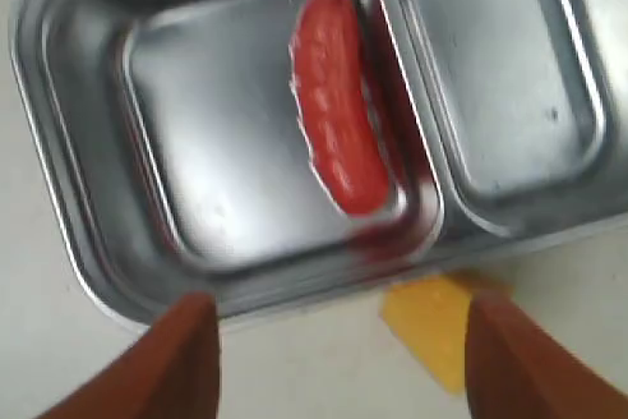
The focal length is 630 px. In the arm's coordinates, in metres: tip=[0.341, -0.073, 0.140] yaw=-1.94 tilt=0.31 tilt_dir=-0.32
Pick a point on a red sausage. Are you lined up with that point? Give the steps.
Red sausage: pixel (346, 161)
Where the gripper would land: (343, 229)
Error right in the picture: about 0.001 m
Error up in the picture: about 0.030 m
Picture right, in the arm's axes = (cos(yaw), sin(yaw)) = (cos(-1.94), sin(-1.94)) = (-0.361, -0.933)
Picture up, in the arm's axes = (-sin(yaw), cos(yaw)) = (0.933, -0.361)
Move = error right * picture right + error up * picture up = 0.001 * (-0.361, -0.933) + 0.030 * (0.933, -0.361) = (0.028, -0.012) m
Target = tip + move = (0.341, -0.073) + (0.028, -0.012) = (0.369, -0.085) m
Length of the move = sqrt(0.028^2 + (-0.012)^2) = 0.030 m
Lined up (within 0.02 m)? 0.030 >= 0.02, so no
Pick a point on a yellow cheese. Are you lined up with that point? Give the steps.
Yellow cheese: pixel (423, 311)
Where the gripper would land: (343, 229)
Error right in the picture: about 0.032 m
Error up in the picture: about -0.030 m
Picture right, in the arm's axes = (cos(yaw), sin(yaw)) = (cos(-1.94), sin(-1.94)) = (-0.361, -0.933)
Picture up, in the arm's axes = (-sin(yaw), cos(yaw)) = (0.933, -0.361)
Move = error right * picture right + error up * picture up = 0.032 * (-0.361, -0.933) + (-0.030) * (0.933, -0.361) = (-0.040, -0.019) m
Target = tip + move = (0.341, -0.073) + (-0.040, -0.019) = (0.301, -0.092) m
Length of the move = sqrt((-0.040)^2 + (-0.019)^2) = 0.044 m
Lined up (within 0.02 m)? 0.044 >= 0.02, so no
